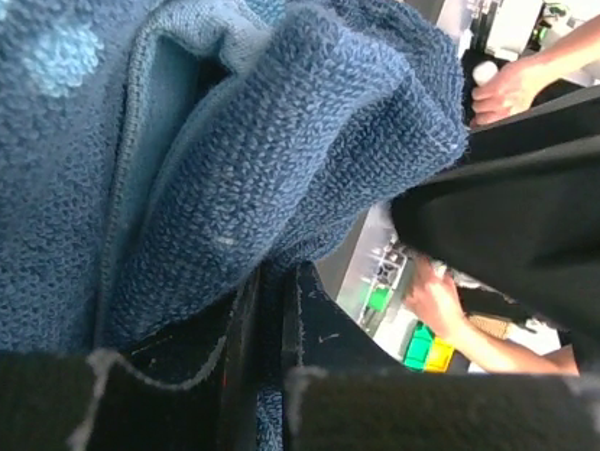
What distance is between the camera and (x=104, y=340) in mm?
102

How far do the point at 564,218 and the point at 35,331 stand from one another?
0.340ft

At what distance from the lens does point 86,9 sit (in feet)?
0.23

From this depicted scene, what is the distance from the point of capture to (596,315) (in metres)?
0.13

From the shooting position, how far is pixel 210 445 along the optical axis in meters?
0.06

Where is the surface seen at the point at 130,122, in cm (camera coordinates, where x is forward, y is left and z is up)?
(8.6, 2.6, 1.6)

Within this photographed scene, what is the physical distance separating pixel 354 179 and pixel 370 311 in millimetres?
829

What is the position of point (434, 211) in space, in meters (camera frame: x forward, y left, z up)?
(0.125, -0.030, 0.003)

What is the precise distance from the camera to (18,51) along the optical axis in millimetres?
62

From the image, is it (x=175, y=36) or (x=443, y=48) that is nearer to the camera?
(x=175, y=36)

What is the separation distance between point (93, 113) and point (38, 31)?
1.6cm

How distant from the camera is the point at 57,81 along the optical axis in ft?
0.23

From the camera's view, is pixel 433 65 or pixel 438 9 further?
pixel 438 9

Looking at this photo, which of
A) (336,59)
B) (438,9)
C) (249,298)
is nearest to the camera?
(336,59)

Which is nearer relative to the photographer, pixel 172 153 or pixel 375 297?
pixel 172 153

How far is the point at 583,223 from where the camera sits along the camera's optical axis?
120mm

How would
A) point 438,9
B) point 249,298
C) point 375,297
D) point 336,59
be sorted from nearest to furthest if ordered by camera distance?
point 336,59, point 249,298, point 438,9, point 375,297

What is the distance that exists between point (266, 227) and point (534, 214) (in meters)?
0.06

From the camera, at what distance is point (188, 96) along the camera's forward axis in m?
0.10

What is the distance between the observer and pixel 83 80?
73 mm

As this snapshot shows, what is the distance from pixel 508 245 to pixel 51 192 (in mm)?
93

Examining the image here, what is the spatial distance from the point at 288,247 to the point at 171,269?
0.03 metres

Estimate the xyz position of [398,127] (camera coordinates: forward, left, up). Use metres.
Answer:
(0.106, -0.019, 0.018)
